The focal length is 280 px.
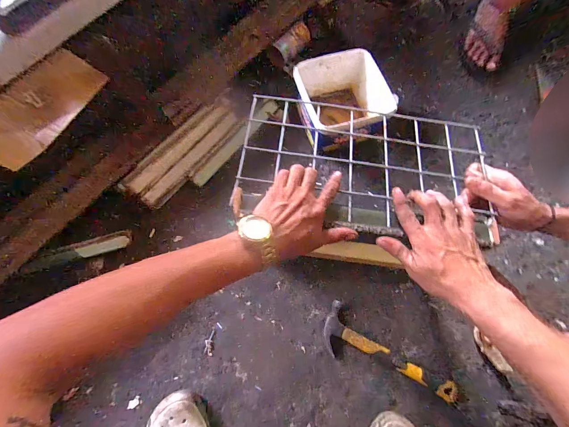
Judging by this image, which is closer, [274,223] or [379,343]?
[274,223]

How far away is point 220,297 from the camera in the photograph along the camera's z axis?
0.581 m

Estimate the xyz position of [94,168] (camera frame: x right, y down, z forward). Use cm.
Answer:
(-37.8, -9.0, 55.3)

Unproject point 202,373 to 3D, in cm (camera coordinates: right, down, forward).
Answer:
(-15.8, 31.0, 53.7)

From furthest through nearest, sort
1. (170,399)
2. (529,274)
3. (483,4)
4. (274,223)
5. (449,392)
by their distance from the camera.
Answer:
(483,4) > (529,274) > (449,392) > (170,399) > (274,223)

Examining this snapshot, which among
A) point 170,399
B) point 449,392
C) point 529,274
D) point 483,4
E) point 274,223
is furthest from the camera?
point 483,4

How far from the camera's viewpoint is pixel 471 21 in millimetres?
732

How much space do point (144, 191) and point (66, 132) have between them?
6.61 inches

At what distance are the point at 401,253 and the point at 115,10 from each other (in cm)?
66.9

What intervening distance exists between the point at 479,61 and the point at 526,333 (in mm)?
745

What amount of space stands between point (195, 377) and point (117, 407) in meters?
0.141

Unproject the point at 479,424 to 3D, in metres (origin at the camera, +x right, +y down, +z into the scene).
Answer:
(0.365, 0.394, 0.518)

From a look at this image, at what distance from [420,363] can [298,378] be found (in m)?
0.246

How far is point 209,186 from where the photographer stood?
658mm

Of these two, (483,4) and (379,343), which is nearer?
(379,343)

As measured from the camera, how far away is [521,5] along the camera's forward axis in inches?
25.32

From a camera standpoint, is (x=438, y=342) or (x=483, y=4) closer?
(x=438, y=342)

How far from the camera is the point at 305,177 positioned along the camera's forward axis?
15.14 inches

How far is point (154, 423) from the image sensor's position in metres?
0.472

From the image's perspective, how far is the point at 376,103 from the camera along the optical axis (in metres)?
0.650

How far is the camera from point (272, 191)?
38.4cm

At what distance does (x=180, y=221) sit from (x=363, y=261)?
0.422 meters

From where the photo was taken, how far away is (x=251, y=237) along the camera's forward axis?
13.08 inches
